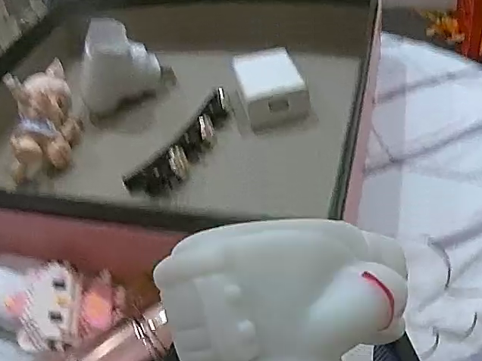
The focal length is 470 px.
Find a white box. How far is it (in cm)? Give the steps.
Pixel: (271, 88)
Opposite edges: (239, 96), (304, 79)
Apparent span = √((304 − 239)² + (96 − 79)²) = 67 px
Physical span ≈ 4.2 cm
Distance from the camera = focal length × physical span ÷ apparent span = 470 × 4.2 ÷ 67 = 29.5 cm
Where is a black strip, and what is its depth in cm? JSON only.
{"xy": [180, 149], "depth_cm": 26.5}
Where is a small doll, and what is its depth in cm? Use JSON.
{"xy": [44, 126], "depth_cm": 27.5}
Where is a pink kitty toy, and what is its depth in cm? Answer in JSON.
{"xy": [48, 300], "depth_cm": 19.2}
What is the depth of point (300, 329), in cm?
8.3
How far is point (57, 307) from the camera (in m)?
0.191
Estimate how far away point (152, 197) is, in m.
0.258
